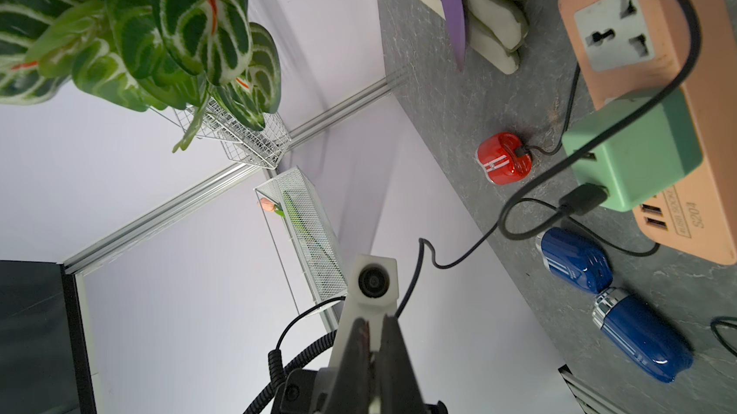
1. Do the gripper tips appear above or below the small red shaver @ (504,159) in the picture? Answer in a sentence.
The gripper tips appear below the small red shaver @ (504,159) in the picture.
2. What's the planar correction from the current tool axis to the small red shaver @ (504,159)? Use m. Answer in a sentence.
The sideways and vertical offset from the gripper's axis to the small red shaver @ (504,159) is 0.143 m to the right and 0.048 m down.
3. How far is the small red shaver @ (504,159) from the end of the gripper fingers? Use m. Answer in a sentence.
That's about 0.276 m.
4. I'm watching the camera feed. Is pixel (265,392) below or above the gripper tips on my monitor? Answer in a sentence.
Pixel (265,392) appears below the gripper tips in the picture.
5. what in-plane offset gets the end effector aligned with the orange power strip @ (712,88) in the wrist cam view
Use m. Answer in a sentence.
Adjust 0.156 m to the right and 0.058 m up.
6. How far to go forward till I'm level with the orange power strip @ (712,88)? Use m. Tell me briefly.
Estimated 0.074 m.
